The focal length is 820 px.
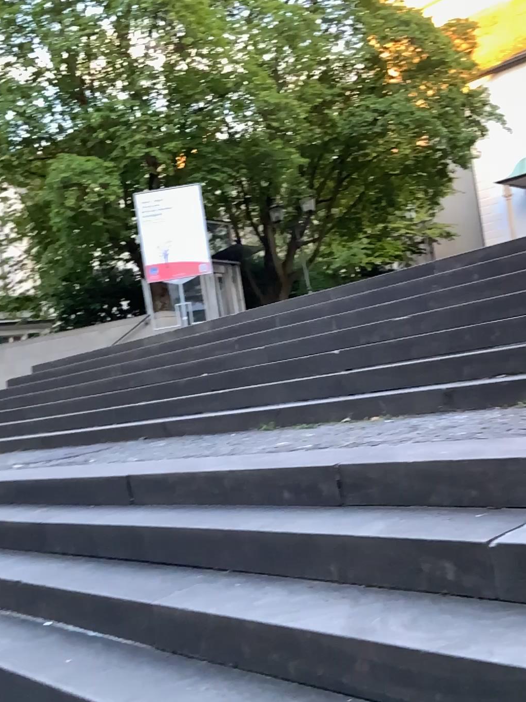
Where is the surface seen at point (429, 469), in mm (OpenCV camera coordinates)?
(514, 364, 2523)

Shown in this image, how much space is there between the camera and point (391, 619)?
1901 millimetres

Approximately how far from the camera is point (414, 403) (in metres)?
4.44

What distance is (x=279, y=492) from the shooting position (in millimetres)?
2957

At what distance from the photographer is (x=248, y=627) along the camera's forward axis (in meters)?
2.18

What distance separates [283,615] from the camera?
7.00 feet

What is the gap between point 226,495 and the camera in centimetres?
317

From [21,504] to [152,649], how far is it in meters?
2.01

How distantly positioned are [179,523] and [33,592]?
2.33ft

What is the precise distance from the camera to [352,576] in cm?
230

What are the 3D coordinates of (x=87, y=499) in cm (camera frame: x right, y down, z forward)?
(-84, 71, 391)

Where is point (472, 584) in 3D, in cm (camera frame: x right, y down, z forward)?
(51, 58, 201)

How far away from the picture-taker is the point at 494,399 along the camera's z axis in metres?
3.84

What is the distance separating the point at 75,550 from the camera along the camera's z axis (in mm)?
3481
